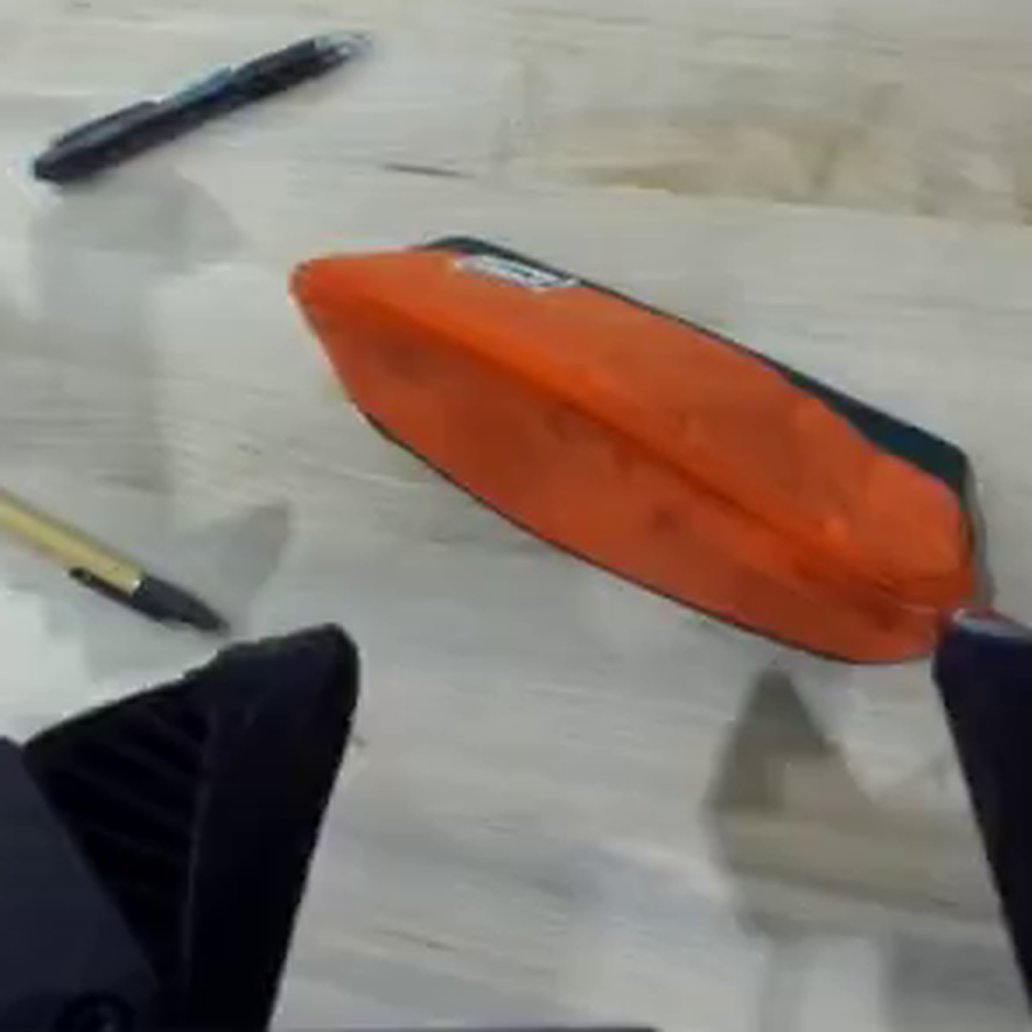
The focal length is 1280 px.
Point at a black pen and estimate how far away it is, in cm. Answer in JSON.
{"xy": [145, 124], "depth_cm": 50.2}
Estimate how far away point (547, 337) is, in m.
0.361
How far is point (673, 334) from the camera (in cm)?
38.6
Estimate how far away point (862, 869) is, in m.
0.411
